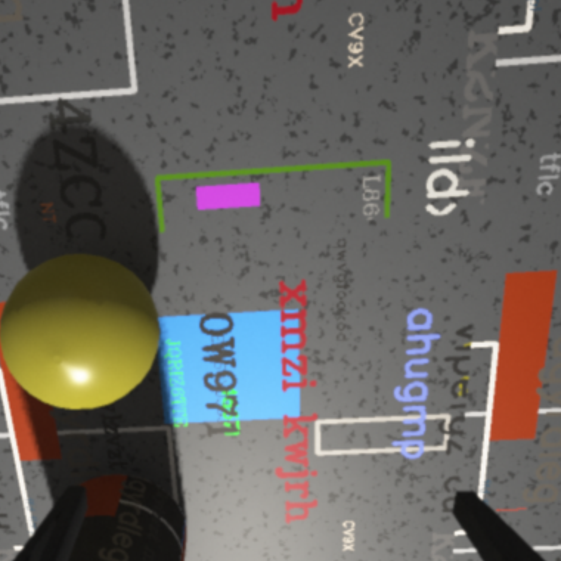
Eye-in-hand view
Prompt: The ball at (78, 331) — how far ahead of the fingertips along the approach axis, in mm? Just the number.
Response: 77

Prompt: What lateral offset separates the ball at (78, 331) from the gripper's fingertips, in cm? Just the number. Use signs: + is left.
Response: +6.3

